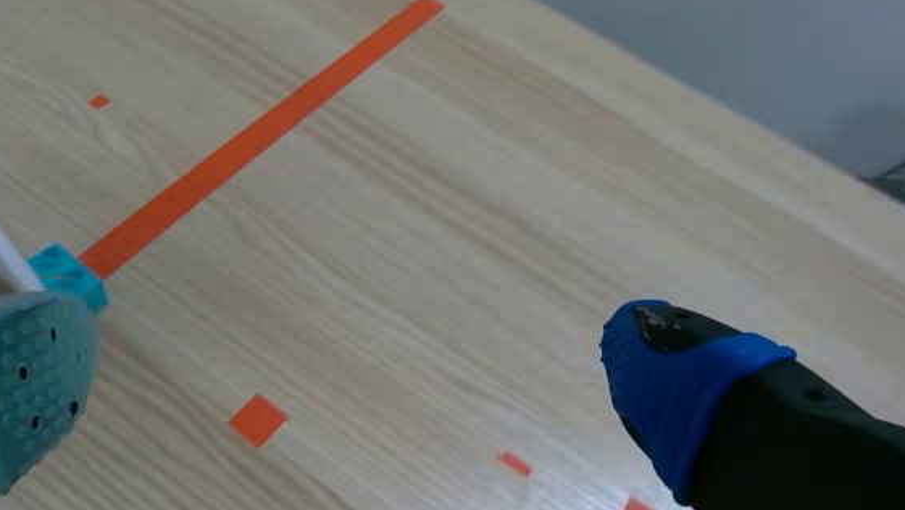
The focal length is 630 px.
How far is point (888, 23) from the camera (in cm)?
108.1
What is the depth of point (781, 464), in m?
0.075
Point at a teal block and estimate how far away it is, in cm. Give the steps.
Position in the image: (70, 276)
Edge pixels: (38, 252), (102, 309)
Span in the image = sqrt((102 - 38)^2 + (309 - 252)^2) = 86 px
Actual span: about 3.9 cm
Distance from the camera = focal length * actual span / span in the image = 630 * 3.9 / 86 = 28.6 cm
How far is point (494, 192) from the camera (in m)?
0.379
